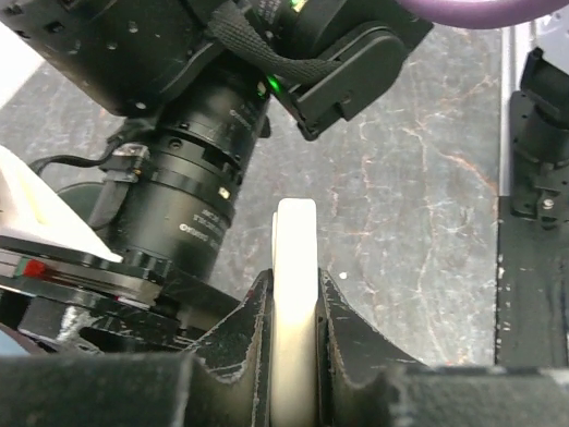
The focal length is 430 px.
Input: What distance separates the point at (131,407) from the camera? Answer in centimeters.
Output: The depth is 3.2 cm.
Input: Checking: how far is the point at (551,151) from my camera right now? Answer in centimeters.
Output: About 45.2 cm from the camera.
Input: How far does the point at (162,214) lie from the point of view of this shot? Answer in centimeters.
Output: 16.9 cm.
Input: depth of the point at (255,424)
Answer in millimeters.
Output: Looks like 66 mm.
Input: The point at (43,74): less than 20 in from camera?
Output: no
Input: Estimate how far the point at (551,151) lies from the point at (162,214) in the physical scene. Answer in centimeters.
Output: About 44.6 cm.
